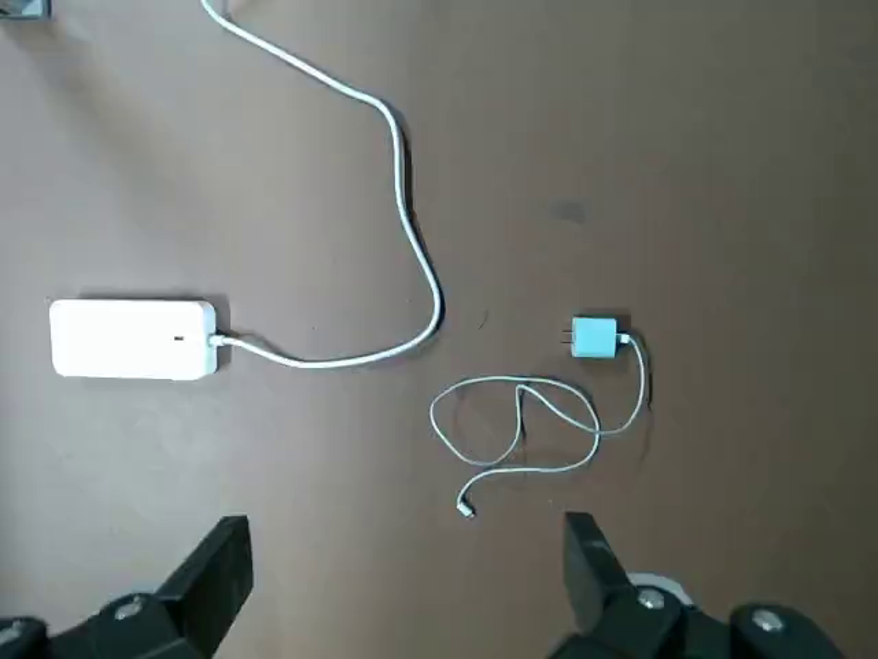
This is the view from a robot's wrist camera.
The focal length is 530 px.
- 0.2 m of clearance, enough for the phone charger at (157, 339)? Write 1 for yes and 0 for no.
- 1
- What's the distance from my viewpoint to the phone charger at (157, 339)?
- The range from the camera to the phone charger at (157, 339) is 59.0 cm.
